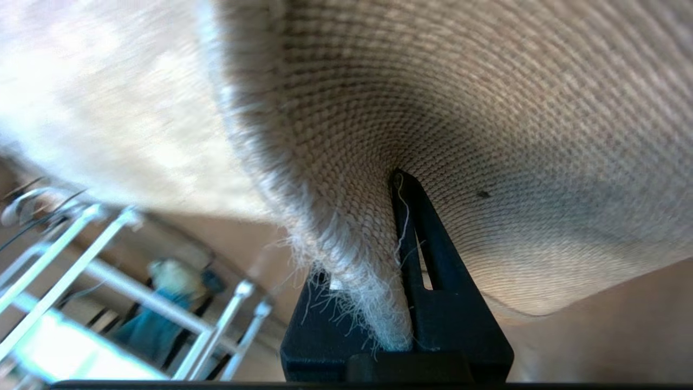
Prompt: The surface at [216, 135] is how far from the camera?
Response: 418 mm

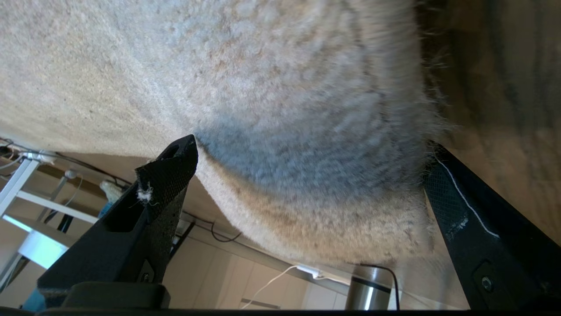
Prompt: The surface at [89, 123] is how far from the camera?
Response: 362 mm

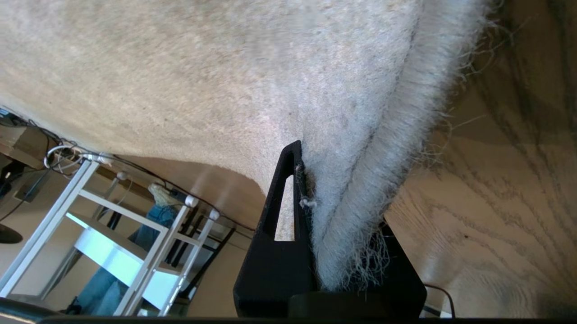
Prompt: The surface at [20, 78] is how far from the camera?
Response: 490 mm

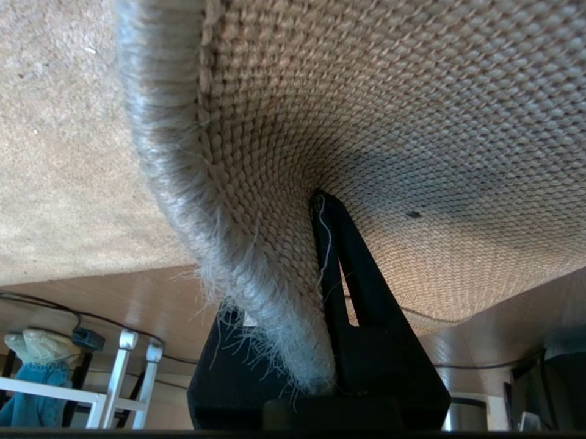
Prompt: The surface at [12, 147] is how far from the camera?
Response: 282 mm

